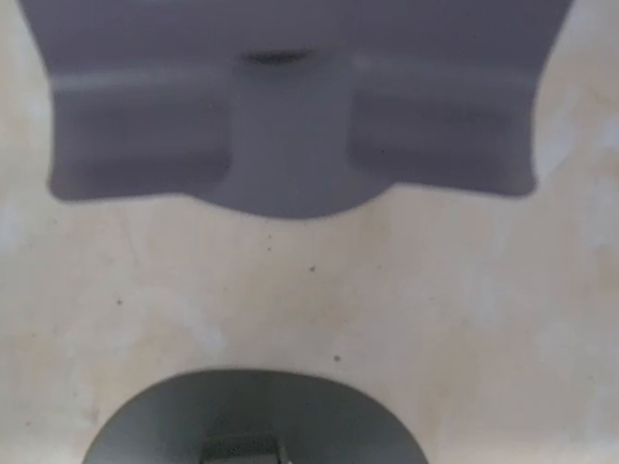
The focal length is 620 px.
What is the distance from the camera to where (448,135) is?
7.6cm

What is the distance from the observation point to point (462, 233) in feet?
0.434

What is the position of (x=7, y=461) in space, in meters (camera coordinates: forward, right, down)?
(0.125, -0.066, 0.047)

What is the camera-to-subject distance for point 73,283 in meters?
0.125

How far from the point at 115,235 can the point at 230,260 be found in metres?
0.024

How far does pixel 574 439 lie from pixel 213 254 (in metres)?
0.087

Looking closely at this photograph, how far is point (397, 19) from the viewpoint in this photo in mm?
70

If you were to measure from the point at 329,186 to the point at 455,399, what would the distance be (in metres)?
0.050

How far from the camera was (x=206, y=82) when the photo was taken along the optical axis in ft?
0.244

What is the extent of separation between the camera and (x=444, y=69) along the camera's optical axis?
7.4 cm

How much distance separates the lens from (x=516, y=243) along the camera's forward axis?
0.437 ft

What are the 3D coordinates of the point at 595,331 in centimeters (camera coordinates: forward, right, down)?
(13.6, 6.0, 2.1)

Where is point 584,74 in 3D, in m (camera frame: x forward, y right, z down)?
(0.133, 0.053, -0.027)

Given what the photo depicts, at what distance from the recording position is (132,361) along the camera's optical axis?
0.127 meters

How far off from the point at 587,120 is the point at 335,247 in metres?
0.054

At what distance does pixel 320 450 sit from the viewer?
0.130 metres

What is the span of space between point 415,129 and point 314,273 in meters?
0.059

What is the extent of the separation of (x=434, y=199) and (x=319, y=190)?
0.077 ft
